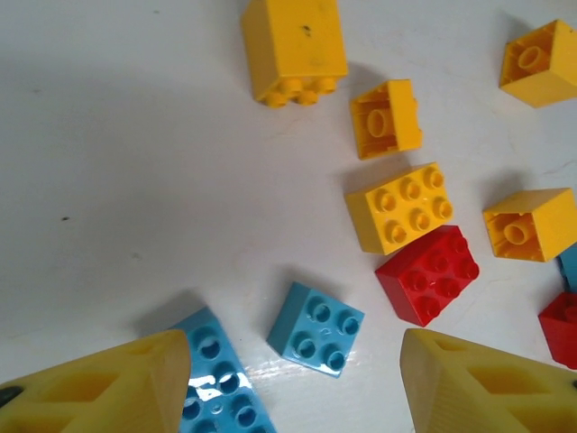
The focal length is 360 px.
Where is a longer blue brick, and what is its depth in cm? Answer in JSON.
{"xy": [216, 383], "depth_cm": 13.4}
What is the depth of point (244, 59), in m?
0.16
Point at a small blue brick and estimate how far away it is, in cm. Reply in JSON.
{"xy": [315, 329], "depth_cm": 15.4}
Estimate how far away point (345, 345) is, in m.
0.16
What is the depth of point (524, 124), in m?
0.24
